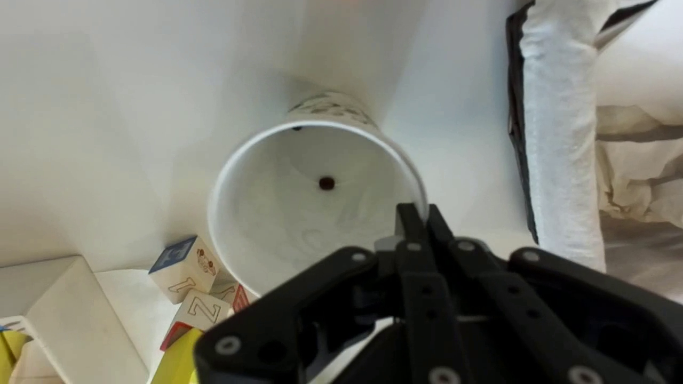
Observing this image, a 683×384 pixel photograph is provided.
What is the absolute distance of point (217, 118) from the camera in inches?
9.82

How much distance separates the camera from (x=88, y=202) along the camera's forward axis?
0.273 m

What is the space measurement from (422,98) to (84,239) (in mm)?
260

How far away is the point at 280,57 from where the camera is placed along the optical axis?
0.768 ft

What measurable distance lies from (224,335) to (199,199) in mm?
202

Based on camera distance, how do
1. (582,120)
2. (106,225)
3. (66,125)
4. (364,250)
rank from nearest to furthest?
(364,250) < (582,120) < (66,125) < (106,225)

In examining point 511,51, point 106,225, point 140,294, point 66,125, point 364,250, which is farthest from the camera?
point 140,294

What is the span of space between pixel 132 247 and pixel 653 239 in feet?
1.192

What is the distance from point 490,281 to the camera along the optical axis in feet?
0.336

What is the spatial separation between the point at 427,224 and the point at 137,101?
196 mm

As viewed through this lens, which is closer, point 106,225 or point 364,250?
point 364,250

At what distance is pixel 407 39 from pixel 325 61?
0.050 metres

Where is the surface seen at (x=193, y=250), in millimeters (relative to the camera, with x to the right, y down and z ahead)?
(-105, 40, 273)

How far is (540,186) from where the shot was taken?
0.204 metres

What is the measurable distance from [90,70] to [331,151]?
0.152m

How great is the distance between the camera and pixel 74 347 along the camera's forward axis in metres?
0.268

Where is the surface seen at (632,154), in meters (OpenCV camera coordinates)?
(0.175, -0.024, 0.237)

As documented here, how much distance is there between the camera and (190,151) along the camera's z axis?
25.9 centimetres

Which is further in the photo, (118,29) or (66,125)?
(66,125)

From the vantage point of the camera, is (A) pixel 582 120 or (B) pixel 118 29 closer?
(A) pixel 582 120

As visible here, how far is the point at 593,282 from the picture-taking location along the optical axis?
10.8 centimetres

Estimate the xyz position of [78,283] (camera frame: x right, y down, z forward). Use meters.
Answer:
(-0.191, 0.065, 0.282)

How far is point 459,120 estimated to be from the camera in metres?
0.255
